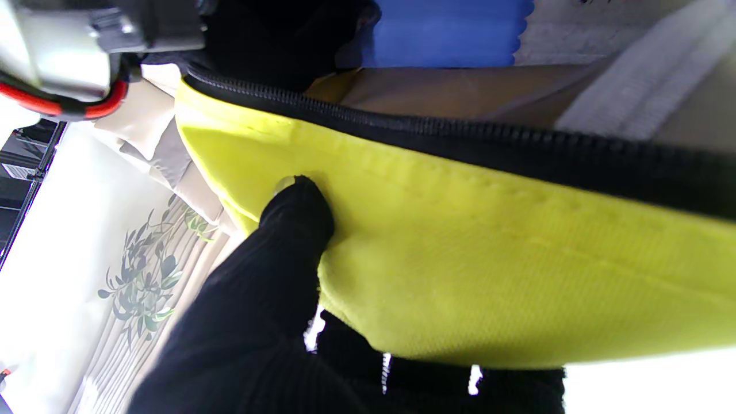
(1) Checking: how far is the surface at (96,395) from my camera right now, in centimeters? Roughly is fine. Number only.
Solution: 70
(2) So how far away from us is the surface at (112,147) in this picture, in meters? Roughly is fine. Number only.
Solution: 0.82
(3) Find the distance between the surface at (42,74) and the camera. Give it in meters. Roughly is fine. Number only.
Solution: 0.10
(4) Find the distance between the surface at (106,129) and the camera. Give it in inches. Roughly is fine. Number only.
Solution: 33
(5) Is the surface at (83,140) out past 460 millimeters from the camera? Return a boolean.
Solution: true
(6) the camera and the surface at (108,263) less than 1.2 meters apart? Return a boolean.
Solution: true
